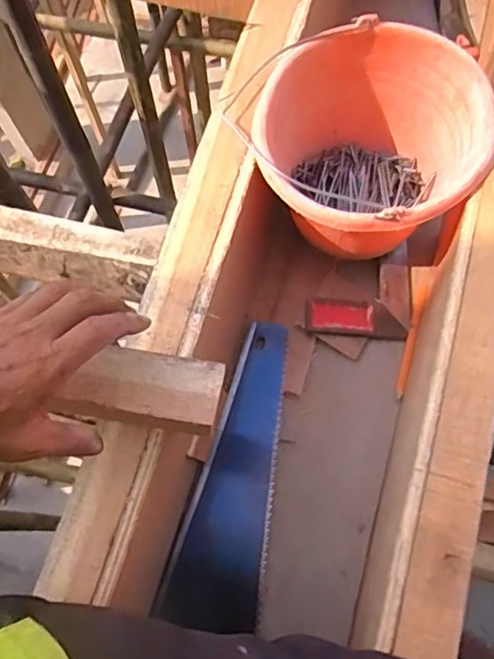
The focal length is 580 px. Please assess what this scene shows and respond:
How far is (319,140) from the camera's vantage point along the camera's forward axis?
0.739 metres

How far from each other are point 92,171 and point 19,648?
1.973 meters

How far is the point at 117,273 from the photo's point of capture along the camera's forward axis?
1.805 feet

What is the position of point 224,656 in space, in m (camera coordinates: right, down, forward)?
(-0.014, 0.209, 0.371)

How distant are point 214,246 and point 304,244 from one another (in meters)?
0.210

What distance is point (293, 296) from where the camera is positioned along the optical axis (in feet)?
2.360

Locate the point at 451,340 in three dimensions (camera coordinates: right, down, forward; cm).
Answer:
(17.9, 1.0, 50.3)

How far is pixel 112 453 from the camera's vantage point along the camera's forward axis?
0.484 m

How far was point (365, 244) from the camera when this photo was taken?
2.103 ft

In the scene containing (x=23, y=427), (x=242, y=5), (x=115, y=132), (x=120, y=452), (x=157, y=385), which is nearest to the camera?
(x=23, y=427)

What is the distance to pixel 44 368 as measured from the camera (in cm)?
35.5

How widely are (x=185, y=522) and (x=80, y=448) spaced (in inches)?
10.96

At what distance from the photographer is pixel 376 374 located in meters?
0.671

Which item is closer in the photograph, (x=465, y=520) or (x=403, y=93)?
(x=465, y=520)

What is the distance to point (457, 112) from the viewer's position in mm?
650

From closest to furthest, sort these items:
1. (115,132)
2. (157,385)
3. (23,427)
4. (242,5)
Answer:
(23,427)
(157,385)
(242,5)
(115,132)

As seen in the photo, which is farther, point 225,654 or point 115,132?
point 115,132

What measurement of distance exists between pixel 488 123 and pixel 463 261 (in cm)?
15.1

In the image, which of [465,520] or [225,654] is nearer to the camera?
[225,654]

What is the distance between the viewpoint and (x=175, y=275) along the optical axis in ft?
1.753

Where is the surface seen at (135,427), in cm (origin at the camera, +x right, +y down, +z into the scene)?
(-9.5, 8.3, 49.1)

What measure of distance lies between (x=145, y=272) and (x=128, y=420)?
0.140 m

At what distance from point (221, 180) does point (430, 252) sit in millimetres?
308
